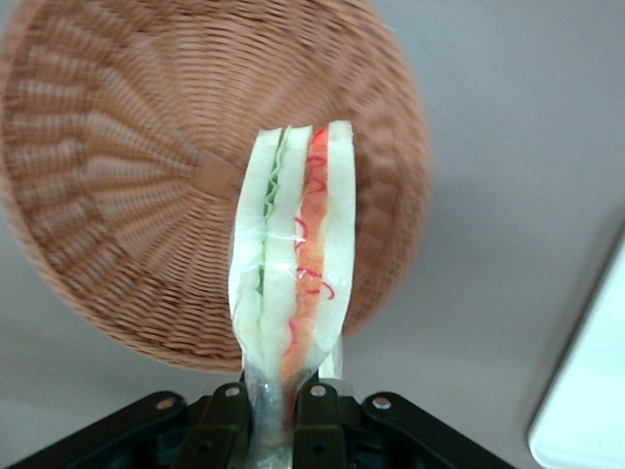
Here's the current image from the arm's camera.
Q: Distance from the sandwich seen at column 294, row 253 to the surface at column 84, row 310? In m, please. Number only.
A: 0.230
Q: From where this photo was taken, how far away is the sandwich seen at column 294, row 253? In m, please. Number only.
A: 0.136
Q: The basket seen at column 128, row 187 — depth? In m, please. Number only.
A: 0.296
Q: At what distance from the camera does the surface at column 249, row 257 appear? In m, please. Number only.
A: 0.137
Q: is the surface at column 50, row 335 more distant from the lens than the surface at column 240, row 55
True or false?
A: true
